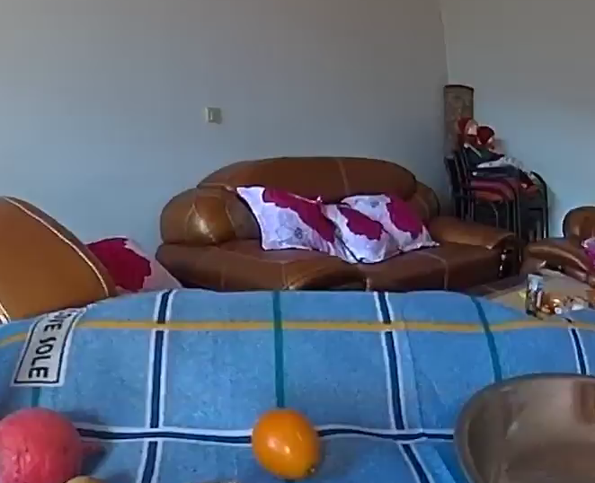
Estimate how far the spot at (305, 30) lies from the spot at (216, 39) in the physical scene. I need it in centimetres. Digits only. 73
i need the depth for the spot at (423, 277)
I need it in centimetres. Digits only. 270
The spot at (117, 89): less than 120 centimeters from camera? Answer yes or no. No
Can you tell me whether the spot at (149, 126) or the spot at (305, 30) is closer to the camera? spot at (149, 126)
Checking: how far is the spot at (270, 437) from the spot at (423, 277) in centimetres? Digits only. 250
